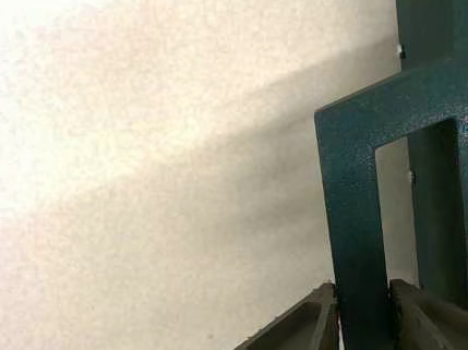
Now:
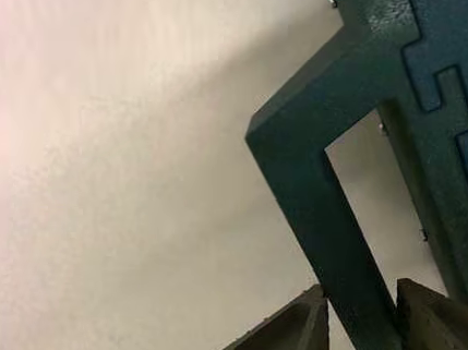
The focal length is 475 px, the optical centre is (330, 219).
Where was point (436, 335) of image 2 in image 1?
on the gripper
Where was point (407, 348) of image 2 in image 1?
on the gripper
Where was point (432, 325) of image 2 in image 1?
on the gripper
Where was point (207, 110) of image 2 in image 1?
out of view
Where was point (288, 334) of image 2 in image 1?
on the gripper
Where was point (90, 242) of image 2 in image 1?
out of view
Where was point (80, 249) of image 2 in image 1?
out of view
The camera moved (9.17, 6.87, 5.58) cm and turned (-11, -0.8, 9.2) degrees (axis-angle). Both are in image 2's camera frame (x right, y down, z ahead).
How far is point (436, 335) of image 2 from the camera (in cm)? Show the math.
Same point in image 1: it moves with the camera, so can't triangulate
Depth ~ 9.7 cm
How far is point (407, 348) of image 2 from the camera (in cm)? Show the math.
Same point in image 1: it moves with the camera, so can't triangulate
Depth ~ 12.4 cm
